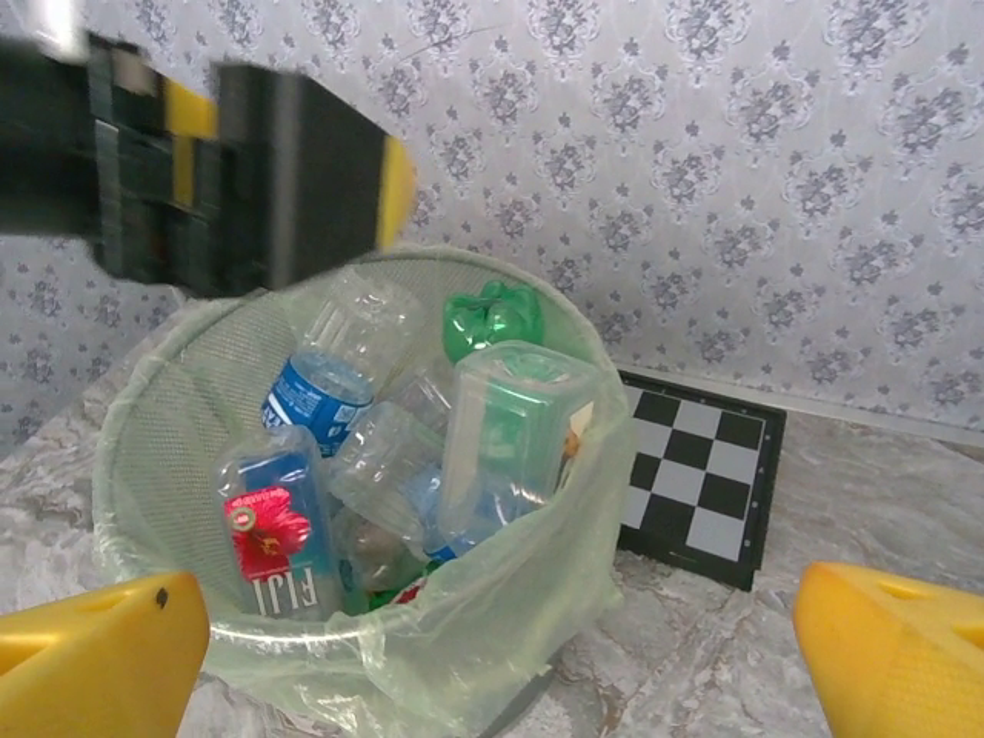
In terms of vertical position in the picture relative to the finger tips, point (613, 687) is further down.
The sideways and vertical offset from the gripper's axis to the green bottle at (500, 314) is 3 millimeters right and 43 millimeters down.
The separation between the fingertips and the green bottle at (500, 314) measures 252 millimeters.
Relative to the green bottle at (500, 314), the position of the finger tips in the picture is lower.
